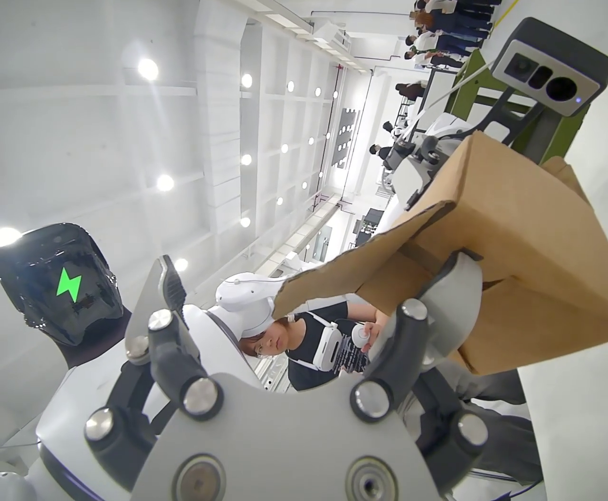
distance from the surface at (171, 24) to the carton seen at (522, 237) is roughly 5.29 m
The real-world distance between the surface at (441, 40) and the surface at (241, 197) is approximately 4.68 m.
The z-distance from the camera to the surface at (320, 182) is 7.26 m.
